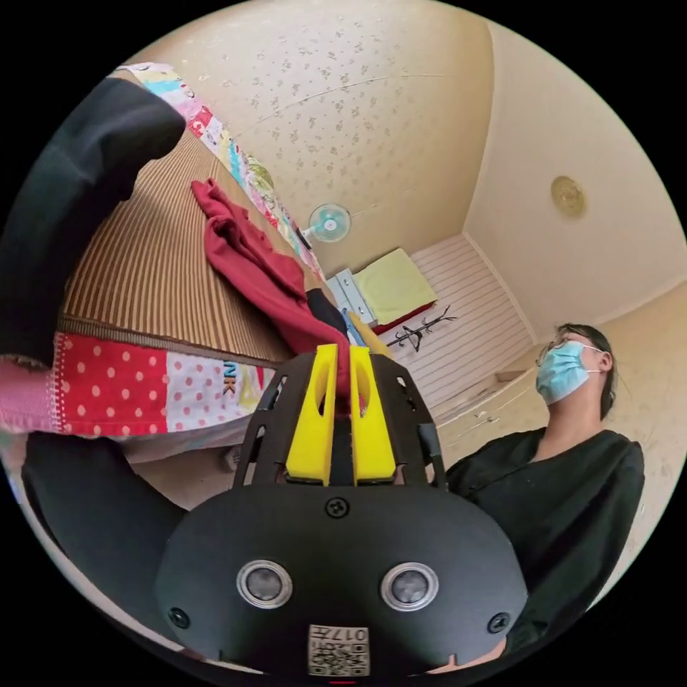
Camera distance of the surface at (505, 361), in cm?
301.2
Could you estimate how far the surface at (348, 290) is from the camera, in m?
3.234
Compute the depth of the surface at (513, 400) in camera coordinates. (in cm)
162.9
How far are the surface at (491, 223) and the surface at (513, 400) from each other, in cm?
293.1
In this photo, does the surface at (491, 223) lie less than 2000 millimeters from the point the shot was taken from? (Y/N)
N
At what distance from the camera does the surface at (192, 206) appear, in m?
0.332
